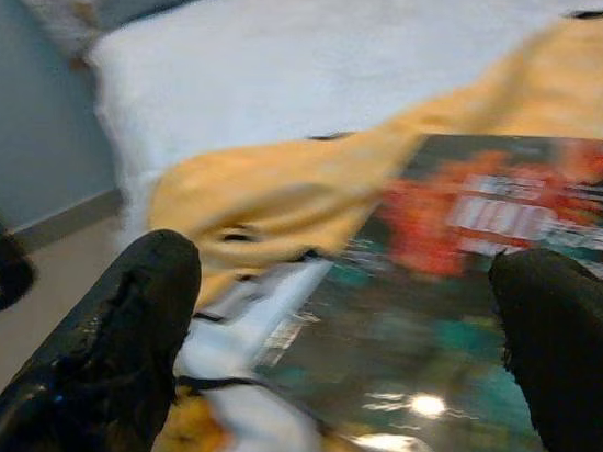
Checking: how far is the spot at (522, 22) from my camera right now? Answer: 518 mm
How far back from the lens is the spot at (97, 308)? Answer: 68 mm
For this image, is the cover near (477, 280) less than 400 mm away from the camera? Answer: yes
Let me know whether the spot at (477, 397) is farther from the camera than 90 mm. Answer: yes
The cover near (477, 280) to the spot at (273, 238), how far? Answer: 138 mm
